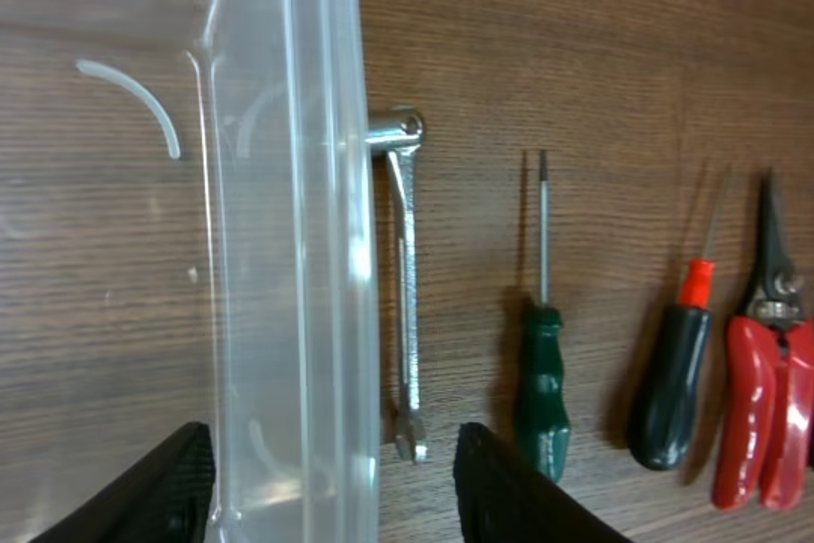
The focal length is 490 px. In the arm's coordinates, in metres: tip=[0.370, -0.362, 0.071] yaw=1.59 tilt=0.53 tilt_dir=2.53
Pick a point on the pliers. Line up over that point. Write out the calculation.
Pliers: pixel (771, 344)
Spot straight below the gripper: (259, 361)
Offset right in the image ≈ 0.246 m
Offset up in the image ≈ -0.004 m
Image right, in the arm's axes = (cos(yaw), sin(yaw)) = (cos(1.59), sin(1.59)) = (-0.019, 1.000)
Image up, in the arm's axes = (-sin(yaw), cos(yaw)) = (-1.000, -0.019)
Move = offset right × image right + offset up × image up = 0.246 × (-0.019, 1.000) + (-0.004) × (-1.000, -0.019) = (-0.001, 0.246) m
Goal = tip + move = (0.370, -0.362) + (-0.001, 0.246) = (0.369, -0.116) m
Distance to move = √((-0.001)² + 0.246²) = 0.246 m
Lined up already (within 0.02 m)? 0.246 ≥ 0.02, so no
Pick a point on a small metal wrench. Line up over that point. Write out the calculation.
Small metal wrench: pixel (395, 130)
Spot straight below the gripper: (259, 361)
Offset right in the image ≈ 0.044 m
Offset up in the image ≈ 0.080 m
Image right, in the arm's axes = (cos(yaw), sin(yaw)) = (cos(1.59), sin(1.59)) = (-0.019, 1.000)
Image up, in the arm's axes = (-sin(yaw), cos(yaw)) = (-1.000, -0.019)
Move = offset right × image right + offset up × image up = 0.044 × (-0.019, 1.000) + 0.080 × (-1.000, -0.019) = (-0.081, 0.042) m
Goal = tip + move = (0.370, -0.362) + (-0.081, 0.042) = (0.289, -0.320) m
Distance to move = √((-0.081)² + 0.042²) = 0.091 m
Lined up already (within 0.02 m)? 0.091 ≥ 0.02, so no
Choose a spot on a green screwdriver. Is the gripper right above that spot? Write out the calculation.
Green screwdriver: pixel (540, 409)
Spot straight below the gripper: (259, 361)
Offset right in the image ≈ 0.110 m
Offset up in the image ≈ -0.023 m
Image right, in the arm's axes = (cos(yaw), sin(yaw)) = (cos(1.59), sin(1.59)) = (-0.019, 1.000)
Image up, in the arm's axes = (-sin(yaw), cos(yaw)) = (-1.000, -0.019)
Move = offset right × image right + offset up × image up = 0.110 × (-0.019, 1.000) + (-0.023) × (-1.000, -0.019) = (0.021, 0.110) m
Goal = tip + move = (0.370, -0.362) + (0.021, 0.110) = (0.391, -0.252) m
Distance to move = √(0.021² + 0.110²) = 0.112 m
Lined up (within 0.02 m)? 0.112 ≥ 0.02, so no
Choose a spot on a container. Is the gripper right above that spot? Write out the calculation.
Container: pixel (115, 288)
Spot straight below the gripper: (259, 361)
Offset right in the image ≈ -0.047 m
Offset up in the image ≈ 0.026 m
Image right, in the arm's axes = (cos(yaw), sin(yaw)) = (cos(1.59), sin(1.59)) = (-0.019, 1.000)
Image up, in the arm's axes = (-sin(yaw), cos(yaw)) = (-1.000, -0.019)
Move = offset right × image right + offset up × image up = -0.047 × (-0.019, 1.000) + 0.026 × (-1.000, -0.019) = (-0.025, -0.047) m
Goal = tip + move = (0.370, -0.362) + (-0.025, -0.047) = (0.345, -0.409) m
Distance to move = √((-0.025)² + (-0.047)²) = 0.053 m
Lined up (within 0.02 m)? 0.053 ≥ 0.02, so no
